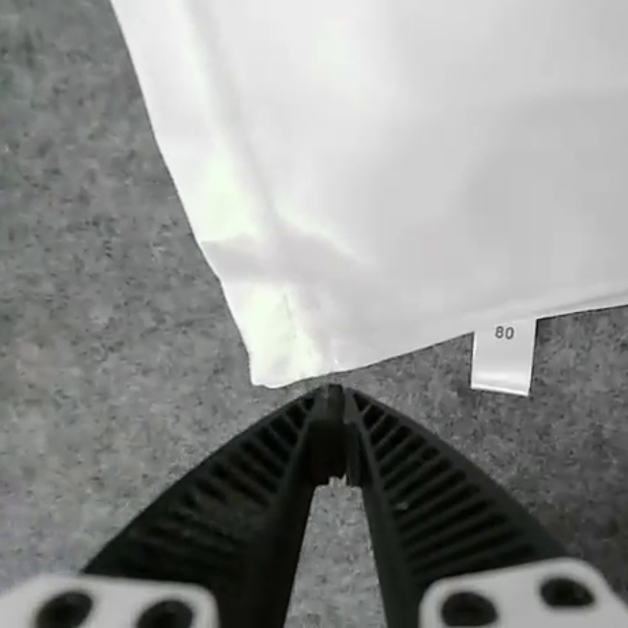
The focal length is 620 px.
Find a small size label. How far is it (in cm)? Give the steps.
Location: (503, 356)
Edge pixels: (473, 351), (532, 357)
Size in pixels = √((532 − 473)² + (357 − 351)²) = 59 px
Physical size ≈ 1.5 cm
Depth = focal length × physical size ÷ size in pixels = 620 × 1.5 ÷ 59 = 15.8 cm
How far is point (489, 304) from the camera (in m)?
0.15
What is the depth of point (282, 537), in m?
0.09
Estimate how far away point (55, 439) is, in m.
0.17
